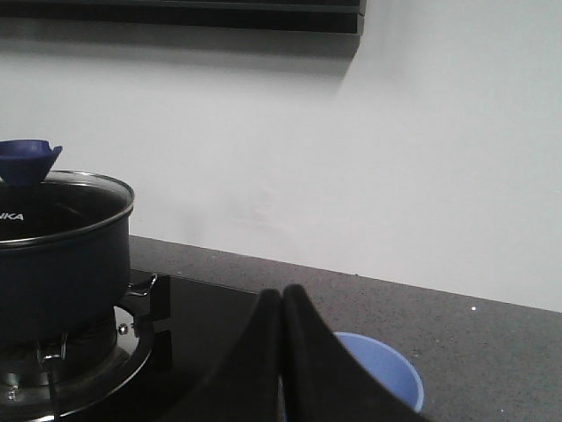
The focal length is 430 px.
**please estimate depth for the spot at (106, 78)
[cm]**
60.0

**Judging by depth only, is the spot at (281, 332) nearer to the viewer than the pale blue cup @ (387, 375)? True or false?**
true

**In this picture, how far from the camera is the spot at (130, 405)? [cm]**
35.8

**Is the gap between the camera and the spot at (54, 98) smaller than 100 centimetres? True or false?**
true

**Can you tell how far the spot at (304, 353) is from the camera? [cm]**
7.5

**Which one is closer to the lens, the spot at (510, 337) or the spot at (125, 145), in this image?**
spot at (510, 337)

